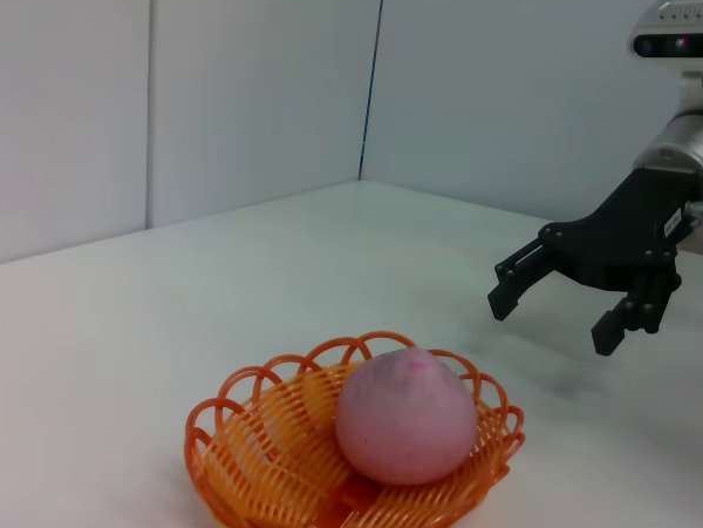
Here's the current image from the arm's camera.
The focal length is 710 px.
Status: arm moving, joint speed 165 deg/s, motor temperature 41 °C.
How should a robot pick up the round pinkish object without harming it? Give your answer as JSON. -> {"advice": "Open the fingers wide, close them gently around its sides, and lift slowly straight up without squeezing hard."}
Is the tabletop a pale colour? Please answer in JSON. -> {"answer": "yes"}
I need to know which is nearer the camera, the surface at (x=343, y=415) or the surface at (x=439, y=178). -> the surface at (x=343, y=415)
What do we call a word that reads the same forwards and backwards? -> A word that reads the same in both directions is called a palindrome.
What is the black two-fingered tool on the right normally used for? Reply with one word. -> Gripping
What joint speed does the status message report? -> The reported joint speed is 165 deg/s.
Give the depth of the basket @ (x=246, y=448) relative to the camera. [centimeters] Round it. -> 31cm
